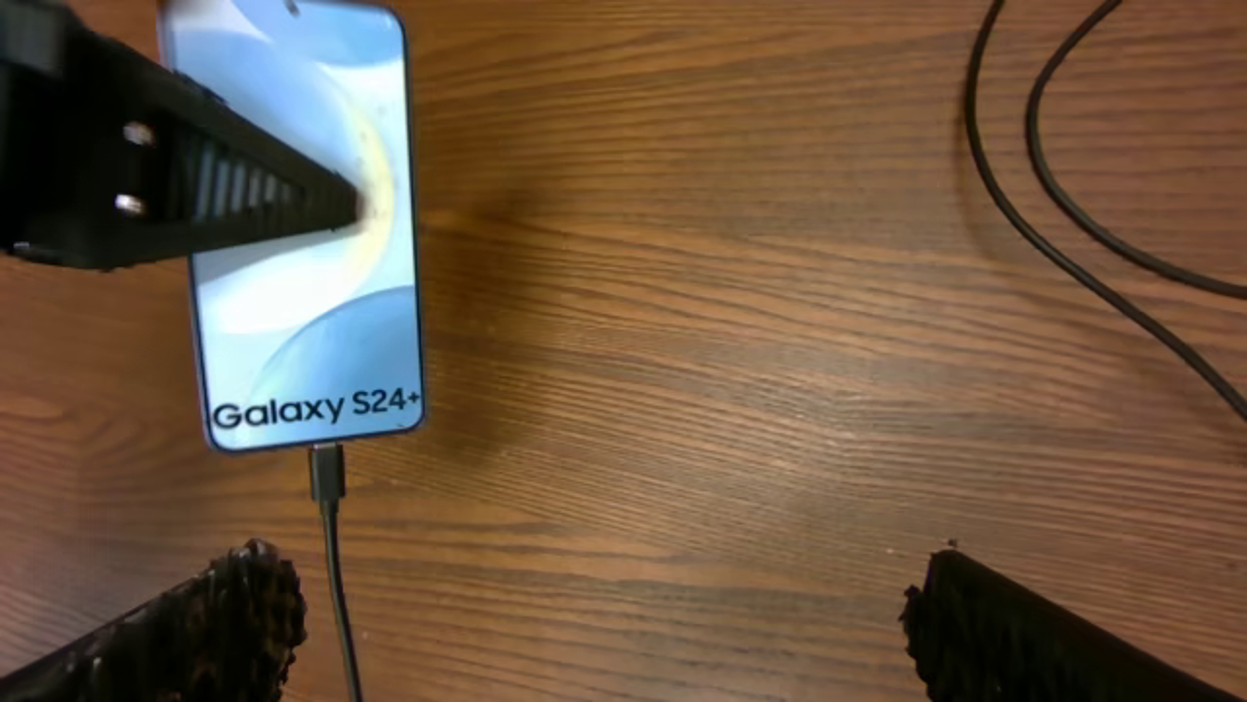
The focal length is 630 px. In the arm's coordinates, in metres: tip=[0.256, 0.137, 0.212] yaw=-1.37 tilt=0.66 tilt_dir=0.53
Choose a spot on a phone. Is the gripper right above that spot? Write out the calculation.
Phone: at (304, 299)
Where the gripper would land: (730, 504)
Gap right in the picture ≈ -0.135 m
Gap up in the picture ≈ 0.074 m
Picture right, in the arm's axes = (cos(yaw), sin(yaw)) = (cos(-1.37), sin(-1.37)) = (0.199, -0.980)
Picture up, in the arm's axes = (-sin(yaw), cos(yaw)) = (0.980, 0.199)
Move = gap right * picture right + gap up * picture up = -0.135 * (0.199, -0.980) + 0.074 * (0.980, 0.199) = (0.046, 0.147) m
New position = tip + move = (0.256, 0.137) + (0.046, 0.147) = (0.302, 0.284) m
Length of the move = sqrt(0.046^2 + 0.147^2) = 0.154 m
Lined up (within 0.02 m)? 0.154 >= 0.02, so no
